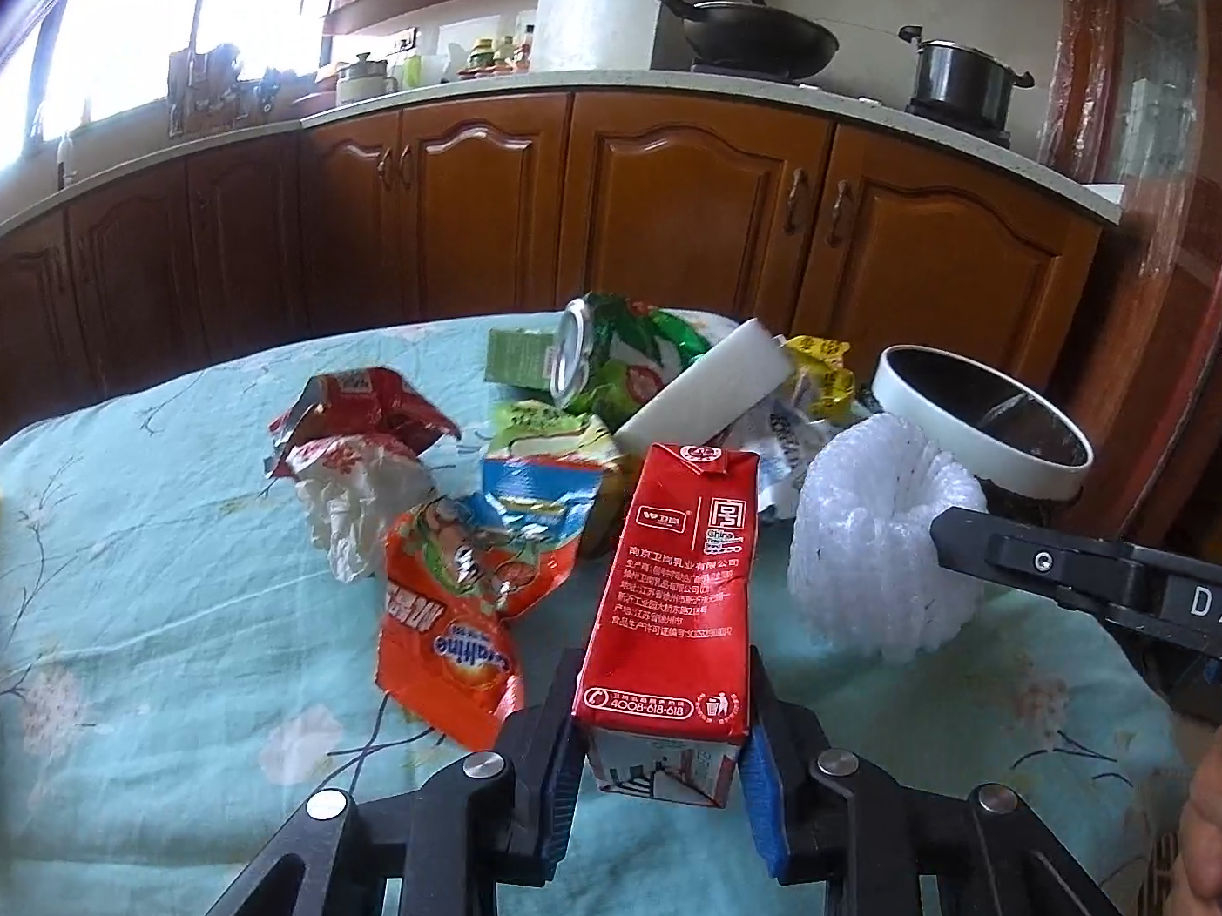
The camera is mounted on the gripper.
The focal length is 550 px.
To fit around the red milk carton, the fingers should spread 1.3in.
